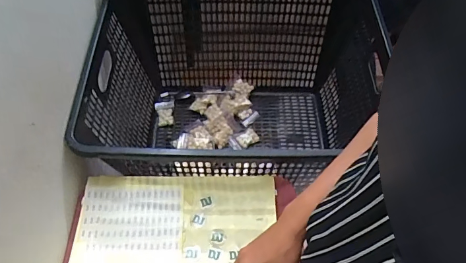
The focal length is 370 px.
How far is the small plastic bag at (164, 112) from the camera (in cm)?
96.5
